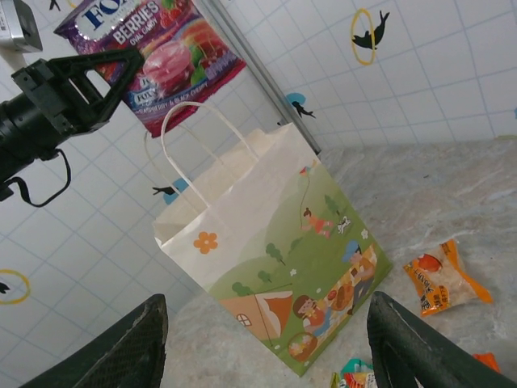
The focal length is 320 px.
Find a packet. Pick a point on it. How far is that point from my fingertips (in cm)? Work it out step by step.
Where the fingertips would meet: pixel (268, 310), depth ≈ 9.5 cm
Packet: pixel (442, 283), depth ≈ 37.9 cm
Forward = object depth − fingertip depth = 37.9 − 9.5 = 28.4 cm
Right of the fingertips ≈ 21.7 cm
Down from the fingertips ≈ 7.3 cm
Total distance = √(forward² + right² + down²) = √(28.4² + 21.7² + 7.3²) = 36.5 cm
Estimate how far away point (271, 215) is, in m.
0.35
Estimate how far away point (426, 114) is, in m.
0.61
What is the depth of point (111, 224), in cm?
71.7
